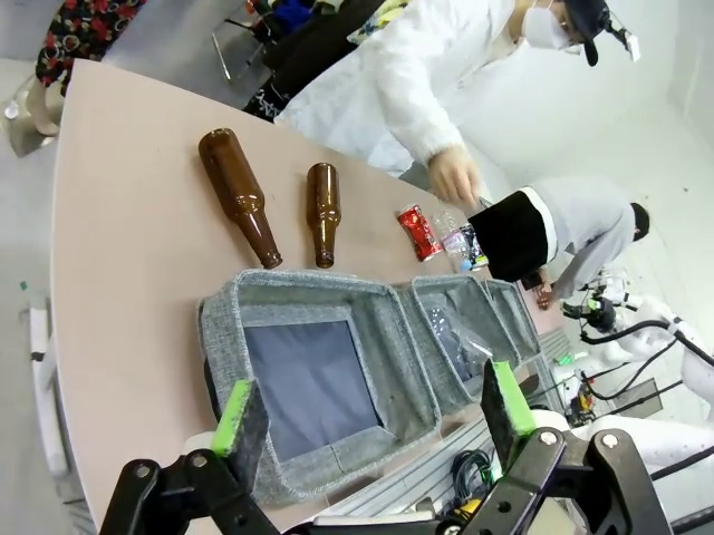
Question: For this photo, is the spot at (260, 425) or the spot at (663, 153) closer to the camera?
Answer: the spot at (260, 425)

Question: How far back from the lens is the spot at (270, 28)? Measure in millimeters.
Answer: 1821 millimeters

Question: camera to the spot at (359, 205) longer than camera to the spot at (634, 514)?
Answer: yep

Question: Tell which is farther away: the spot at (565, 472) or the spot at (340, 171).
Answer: the spot at (340, 171)

